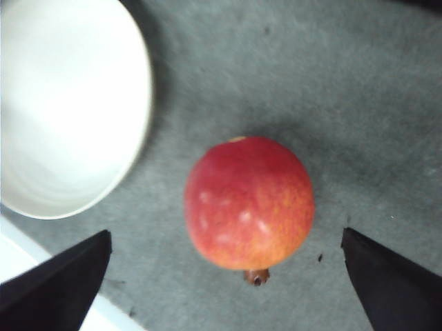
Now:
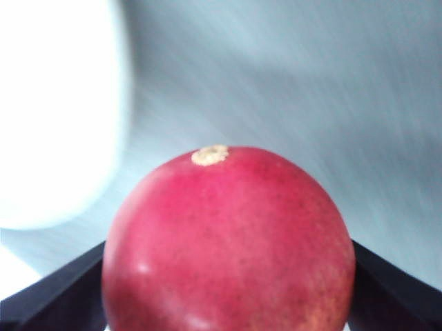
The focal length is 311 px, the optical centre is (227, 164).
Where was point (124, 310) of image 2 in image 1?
on the gripper
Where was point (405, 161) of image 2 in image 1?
[328, 128]
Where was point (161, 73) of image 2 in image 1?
[169, 99]
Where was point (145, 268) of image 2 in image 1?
moved
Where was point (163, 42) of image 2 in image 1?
[169, 80]
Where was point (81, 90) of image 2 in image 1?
[118, 116]
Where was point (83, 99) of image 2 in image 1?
[119, 122]
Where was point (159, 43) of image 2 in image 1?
[167, 80]
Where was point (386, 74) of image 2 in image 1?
[304, 76]
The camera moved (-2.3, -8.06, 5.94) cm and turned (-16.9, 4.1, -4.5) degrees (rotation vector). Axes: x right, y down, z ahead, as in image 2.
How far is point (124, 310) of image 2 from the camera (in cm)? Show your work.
Match in image 1: it moves with the camera, so can't triangulate
Depth ≈ 7.1 cm
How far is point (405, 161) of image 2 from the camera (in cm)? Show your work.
Match in image 1: (328, 128)
Lens distortion: small
Without the rotation = (328, 128) rotated by (16.9, -4.1, 4.5) degrees = (317, 39)
Parallax in y = 39 − 161 = -122 px
Pixels from centre = 39 − 164 = -125 px
Depth = (focal length × move down − pixels from centre × move ahead) / parallax = (311 × (-8.06) − (-125) × 5.94) / (-122) = (-2506.66 − (-742.5)) / (-122) = -1764.16 / (-122) = 14.5 cm
